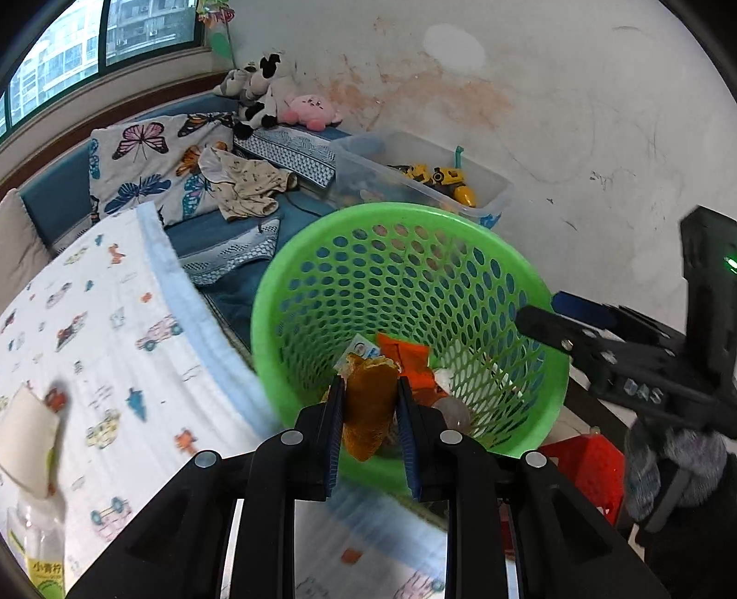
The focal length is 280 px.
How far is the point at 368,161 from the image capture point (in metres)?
0.599

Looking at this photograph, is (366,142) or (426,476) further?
(366,142)

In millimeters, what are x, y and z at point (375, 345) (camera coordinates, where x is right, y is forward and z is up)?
(9, 380, -62)

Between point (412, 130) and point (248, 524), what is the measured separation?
0.963m

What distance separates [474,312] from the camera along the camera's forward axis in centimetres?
33.5

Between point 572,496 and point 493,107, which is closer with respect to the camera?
point 572,496

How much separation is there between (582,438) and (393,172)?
27.70 inches

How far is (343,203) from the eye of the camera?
0.765m

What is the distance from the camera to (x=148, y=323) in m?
0.203

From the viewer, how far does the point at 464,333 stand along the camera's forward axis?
36.0 cm

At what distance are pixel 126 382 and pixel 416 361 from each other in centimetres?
32.4

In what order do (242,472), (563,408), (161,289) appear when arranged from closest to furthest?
(242,472) < (161,289) < (563,408)

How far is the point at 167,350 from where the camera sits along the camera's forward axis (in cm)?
19.1

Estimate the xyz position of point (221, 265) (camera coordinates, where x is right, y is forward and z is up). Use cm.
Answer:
(-37.7, 65.8, 9.1)

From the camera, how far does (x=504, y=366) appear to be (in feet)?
0.933

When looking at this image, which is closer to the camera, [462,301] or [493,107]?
[462,301]

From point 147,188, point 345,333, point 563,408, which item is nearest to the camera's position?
point 345,333

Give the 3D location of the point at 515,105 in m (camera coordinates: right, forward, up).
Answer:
(0.385, 0.545, 0.517)

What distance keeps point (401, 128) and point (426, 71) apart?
0.220 metres

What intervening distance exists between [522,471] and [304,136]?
101.0 centimetres

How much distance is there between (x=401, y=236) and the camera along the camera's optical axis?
0.308 m

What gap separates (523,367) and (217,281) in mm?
651

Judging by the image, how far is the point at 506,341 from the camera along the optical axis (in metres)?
0.288
